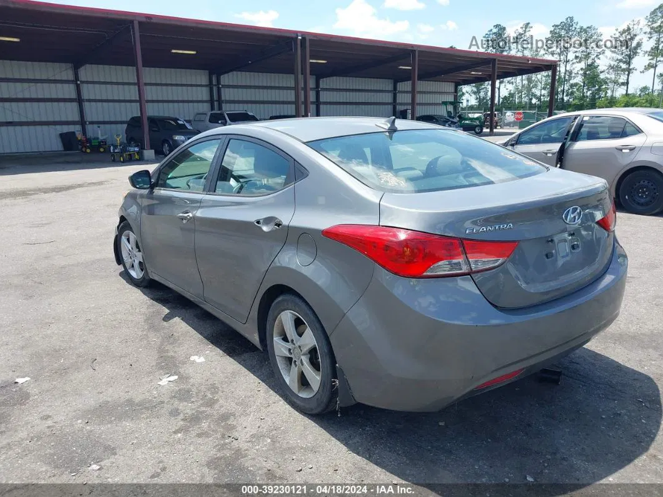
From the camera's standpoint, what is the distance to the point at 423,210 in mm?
2313

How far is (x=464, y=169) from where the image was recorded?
9.84ft

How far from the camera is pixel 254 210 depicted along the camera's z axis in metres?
3.14

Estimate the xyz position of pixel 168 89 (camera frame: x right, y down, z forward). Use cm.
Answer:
(-897, -878, 2858)

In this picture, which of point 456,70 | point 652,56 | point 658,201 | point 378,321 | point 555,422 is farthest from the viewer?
point 652,56

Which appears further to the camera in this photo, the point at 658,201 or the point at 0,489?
the point at 658,201

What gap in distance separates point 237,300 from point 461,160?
1.65 metres

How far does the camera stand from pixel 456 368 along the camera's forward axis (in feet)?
7.41

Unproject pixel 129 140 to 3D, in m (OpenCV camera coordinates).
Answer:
(-10.00, -5.32, 25.64)

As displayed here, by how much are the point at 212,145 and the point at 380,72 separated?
104 feet

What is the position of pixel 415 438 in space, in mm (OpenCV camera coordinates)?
(437, 995, 2717)

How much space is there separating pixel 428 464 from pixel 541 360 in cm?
73

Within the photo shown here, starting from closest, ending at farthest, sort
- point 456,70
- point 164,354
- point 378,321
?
point 378,321
point 164,354
point 456,70

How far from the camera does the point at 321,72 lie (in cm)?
3294

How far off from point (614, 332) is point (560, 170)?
147cm

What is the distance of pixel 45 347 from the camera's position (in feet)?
12.9

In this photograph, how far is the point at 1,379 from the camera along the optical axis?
3.43 m

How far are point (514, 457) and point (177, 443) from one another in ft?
5.58

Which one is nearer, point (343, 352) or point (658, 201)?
point (343, 352)

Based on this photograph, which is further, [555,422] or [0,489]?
[555,422]

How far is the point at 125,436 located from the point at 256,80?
3055 centimetres

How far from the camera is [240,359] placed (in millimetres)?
3680

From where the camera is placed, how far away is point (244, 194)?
3.32m
